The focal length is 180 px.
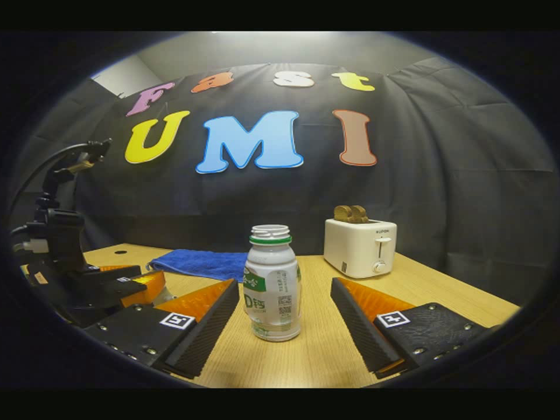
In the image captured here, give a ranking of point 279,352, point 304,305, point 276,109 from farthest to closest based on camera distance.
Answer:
point 276,109 → point 304,305 → point 279,352

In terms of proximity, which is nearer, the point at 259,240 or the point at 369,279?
the point at 259,240

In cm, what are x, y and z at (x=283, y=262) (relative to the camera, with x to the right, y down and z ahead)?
(0.3, 5.2, 15.0)

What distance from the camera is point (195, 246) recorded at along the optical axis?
576 millimetres

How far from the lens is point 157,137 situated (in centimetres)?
56.1

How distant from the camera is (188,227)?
57.3cm

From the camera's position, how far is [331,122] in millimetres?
522

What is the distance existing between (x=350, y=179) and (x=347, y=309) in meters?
0.514

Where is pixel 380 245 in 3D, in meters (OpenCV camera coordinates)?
(0.218, 0.083, 0.329)

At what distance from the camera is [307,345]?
0.144 metres

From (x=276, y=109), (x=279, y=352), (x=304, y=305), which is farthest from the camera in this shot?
(x=276, y=109)

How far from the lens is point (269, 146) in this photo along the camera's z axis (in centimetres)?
53.6

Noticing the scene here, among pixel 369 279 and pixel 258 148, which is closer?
pixel 369 279

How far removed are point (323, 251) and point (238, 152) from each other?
457mm

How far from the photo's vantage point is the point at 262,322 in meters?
0.151

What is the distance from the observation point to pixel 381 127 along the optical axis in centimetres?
51.2

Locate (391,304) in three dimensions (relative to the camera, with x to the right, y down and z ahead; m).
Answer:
(0.074, 0.067, 0.078)

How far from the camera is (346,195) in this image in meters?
0.537

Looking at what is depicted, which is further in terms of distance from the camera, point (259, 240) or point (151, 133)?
point (151, 133)

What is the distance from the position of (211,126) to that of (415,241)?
0.920 meters

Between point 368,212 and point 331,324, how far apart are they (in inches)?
17.63

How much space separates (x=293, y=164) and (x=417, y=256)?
2.077 ft

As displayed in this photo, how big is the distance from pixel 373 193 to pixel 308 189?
0.227m
